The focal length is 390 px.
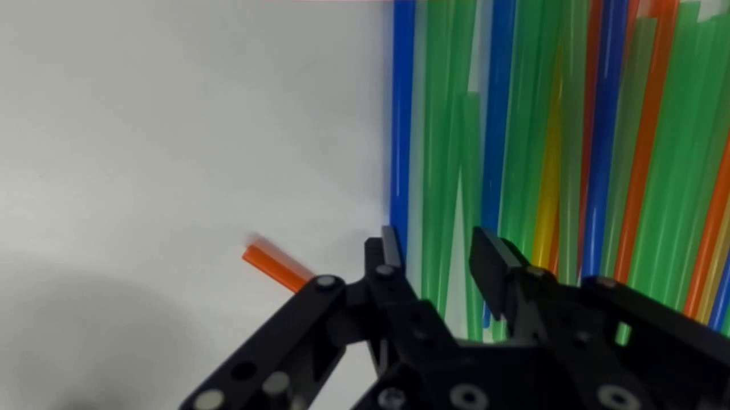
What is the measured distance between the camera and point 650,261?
0.194 m

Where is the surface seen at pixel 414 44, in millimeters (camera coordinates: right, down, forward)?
(22, -62, 151)

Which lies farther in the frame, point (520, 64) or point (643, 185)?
point (643, 185)

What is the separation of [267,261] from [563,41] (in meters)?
0.157

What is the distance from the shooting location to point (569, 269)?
0.622 ft

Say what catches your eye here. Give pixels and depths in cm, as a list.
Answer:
- straws (524, 143): 16.8 cm

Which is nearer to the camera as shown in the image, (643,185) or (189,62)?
(189,62)

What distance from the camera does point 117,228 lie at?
0.175 m

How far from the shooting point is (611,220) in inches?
7.22

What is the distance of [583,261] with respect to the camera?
18.9 cm

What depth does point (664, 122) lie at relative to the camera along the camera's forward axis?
0.543ft

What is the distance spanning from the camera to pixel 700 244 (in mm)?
191

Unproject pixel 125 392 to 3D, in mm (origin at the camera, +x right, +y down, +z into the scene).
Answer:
(-130, 105, 217)

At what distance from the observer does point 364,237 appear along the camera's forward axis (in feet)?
0.606

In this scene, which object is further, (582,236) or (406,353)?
(582,236)

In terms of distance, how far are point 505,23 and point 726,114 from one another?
10.4cm

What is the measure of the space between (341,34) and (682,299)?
21.6cm

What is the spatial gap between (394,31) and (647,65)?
10.3 centimetres
